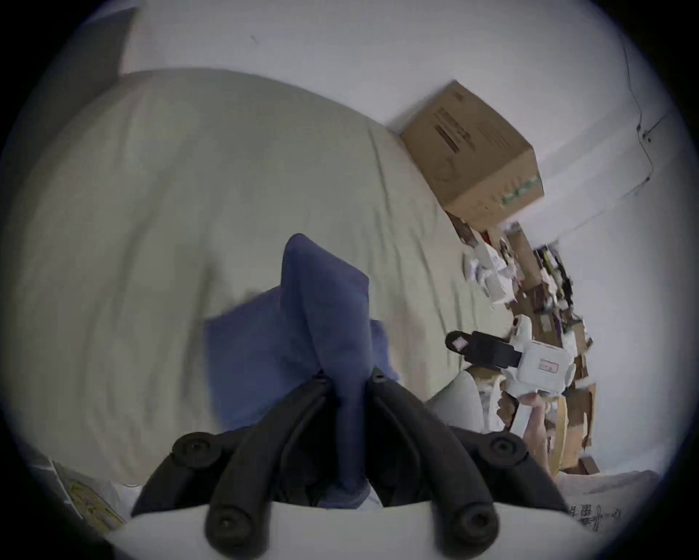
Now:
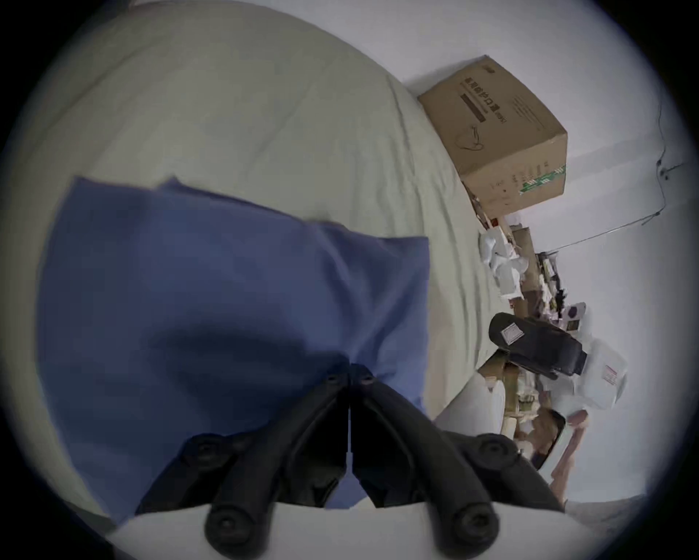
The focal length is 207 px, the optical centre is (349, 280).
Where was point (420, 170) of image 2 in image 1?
[398, 232]
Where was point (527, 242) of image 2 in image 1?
[522, 244]
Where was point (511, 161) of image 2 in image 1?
[485, 184]
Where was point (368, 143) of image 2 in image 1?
[356, 233]
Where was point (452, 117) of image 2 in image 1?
[429, 150]
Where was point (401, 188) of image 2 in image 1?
[382, 260]
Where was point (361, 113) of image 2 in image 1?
[349, 204]
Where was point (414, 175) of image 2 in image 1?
[393, 240]
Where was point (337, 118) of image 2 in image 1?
[333, 223]
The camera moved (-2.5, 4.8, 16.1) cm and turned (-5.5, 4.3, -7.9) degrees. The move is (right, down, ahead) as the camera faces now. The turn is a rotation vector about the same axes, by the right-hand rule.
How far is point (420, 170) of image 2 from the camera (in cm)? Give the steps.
Match in image 1: (398, 232)
Lens distortion: too large to triangulate
Depth by eye ~ 32.2 cm
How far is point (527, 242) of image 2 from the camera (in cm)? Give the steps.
Match in image 1: (522, 244)
Lens distortion: too large to triangulate
Depth by eye ~ 123.2 cm
